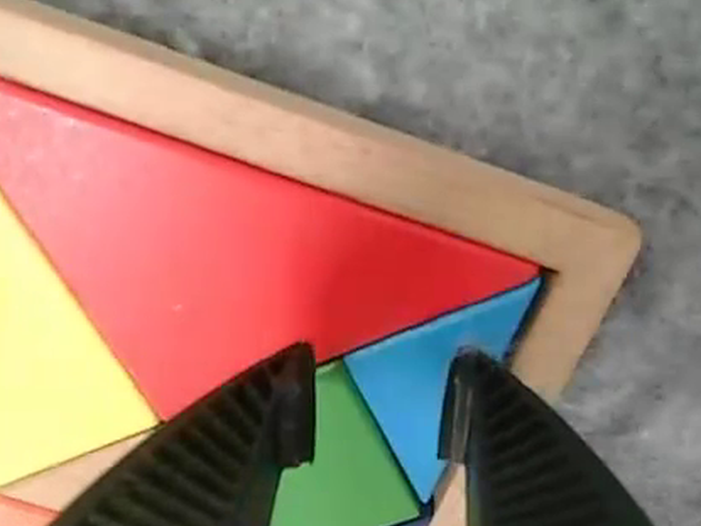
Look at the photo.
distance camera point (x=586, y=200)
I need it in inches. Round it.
5
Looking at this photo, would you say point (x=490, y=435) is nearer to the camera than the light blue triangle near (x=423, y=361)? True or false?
True
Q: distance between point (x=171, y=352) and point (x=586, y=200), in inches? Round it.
3
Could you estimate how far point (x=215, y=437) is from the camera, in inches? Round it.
4
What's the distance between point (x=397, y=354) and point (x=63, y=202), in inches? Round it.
2
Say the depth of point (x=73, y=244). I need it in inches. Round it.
5
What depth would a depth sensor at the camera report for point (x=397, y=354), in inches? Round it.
5
